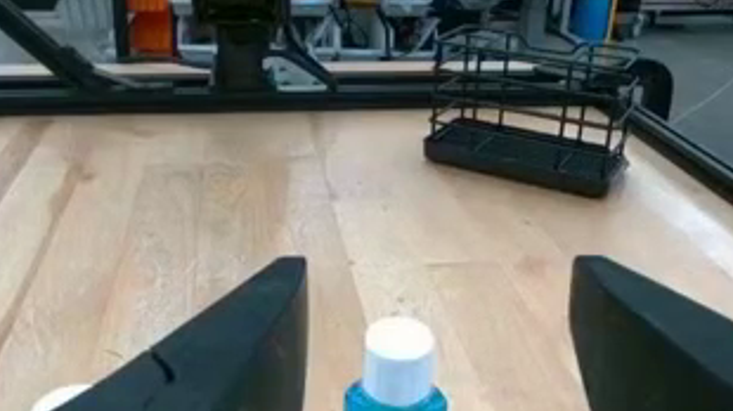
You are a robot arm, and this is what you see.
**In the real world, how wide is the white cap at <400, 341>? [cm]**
Close to 2.3cm.

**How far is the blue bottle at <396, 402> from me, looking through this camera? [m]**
I'd estimate 0.257m.

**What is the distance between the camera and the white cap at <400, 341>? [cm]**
Approximately 25.9cm.

